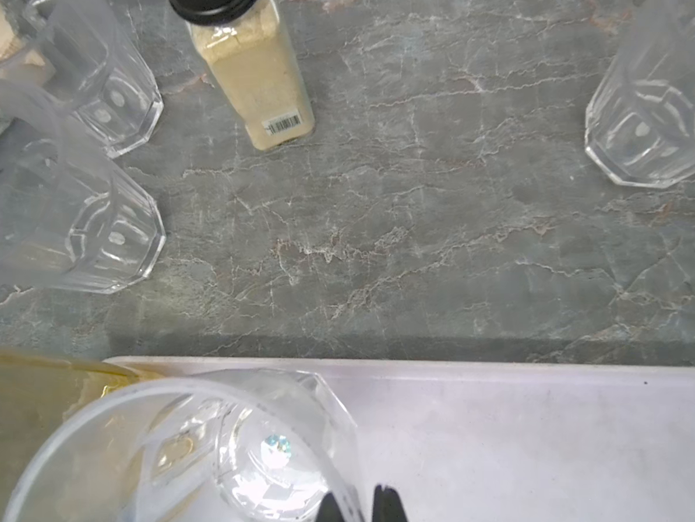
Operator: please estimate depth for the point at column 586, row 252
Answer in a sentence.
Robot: The z-distance from the camera to the point at column 586, row 252 is 21.9 centimetres.
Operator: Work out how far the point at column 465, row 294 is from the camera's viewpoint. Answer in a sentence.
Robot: The distance from the camera to the point at column 465, row 294 is 22.2 centimetres.
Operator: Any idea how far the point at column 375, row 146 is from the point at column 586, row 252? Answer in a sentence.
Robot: The point at column 586, row 252 lies at a distance from the point at column 375, row 146 of about 13.7 centimetres.
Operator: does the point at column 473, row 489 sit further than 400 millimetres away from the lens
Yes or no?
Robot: No
